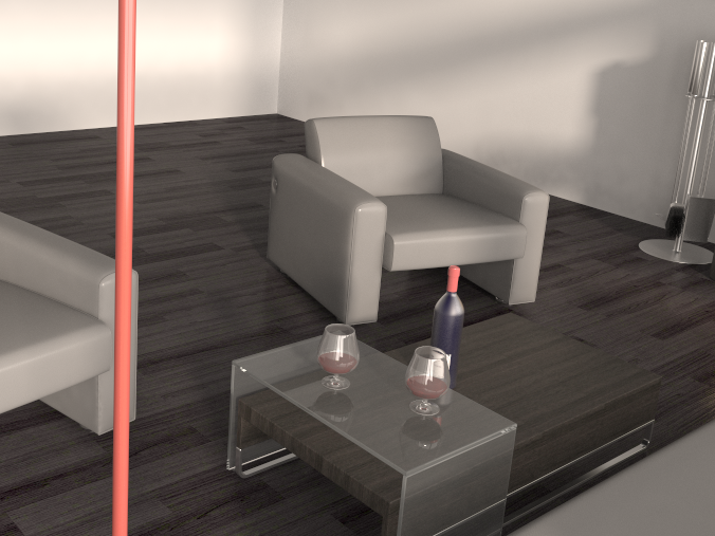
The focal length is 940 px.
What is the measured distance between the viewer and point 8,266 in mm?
2892

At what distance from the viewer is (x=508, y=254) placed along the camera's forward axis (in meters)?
3.89

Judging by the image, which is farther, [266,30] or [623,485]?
[266,30]

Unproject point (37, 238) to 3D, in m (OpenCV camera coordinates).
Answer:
(-0.98, -0.09, 2.84)

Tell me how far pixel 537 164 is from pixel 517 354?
129 inches

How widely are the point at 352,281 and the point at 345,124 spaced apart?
35.1 inches

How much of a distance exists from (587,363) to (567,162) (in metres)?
3.13

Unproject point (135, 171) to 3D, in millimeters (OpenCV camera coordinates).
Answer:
(-1390, -603, 5805)

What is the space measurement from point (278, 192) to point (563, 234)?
6.14ft

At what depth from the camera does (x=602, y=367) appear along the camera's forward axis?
3.03 m

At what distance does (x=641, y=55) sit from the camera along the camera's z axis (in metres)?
5.46

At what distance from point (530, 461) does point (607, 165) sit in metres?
3.53

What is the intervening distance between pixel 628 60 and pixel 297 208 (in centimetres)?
259

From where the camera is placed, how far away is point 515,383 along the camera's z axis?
9.40 feet

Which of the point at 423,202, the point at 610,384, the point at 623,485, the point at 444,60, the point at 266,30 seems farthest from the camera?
the point at 266,30

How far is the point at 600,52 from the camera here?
5.65 meters

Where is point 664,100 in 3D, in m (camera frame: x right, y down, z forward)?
(1.76, -0.96, 5.40)

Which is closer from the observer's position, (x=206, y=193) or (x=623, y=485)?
(x=623, y=485)

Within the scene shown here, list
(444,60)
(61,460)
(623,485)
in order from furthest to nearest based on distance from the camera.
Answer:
(444,60) → (61,460) → (623,485)

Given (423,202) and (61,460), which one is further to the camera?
(423,202)

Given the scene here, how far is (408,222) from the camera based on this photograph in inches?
149

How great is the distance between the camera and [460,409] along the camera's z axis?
8.07 feet

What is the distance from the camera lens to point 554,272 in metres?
4.65
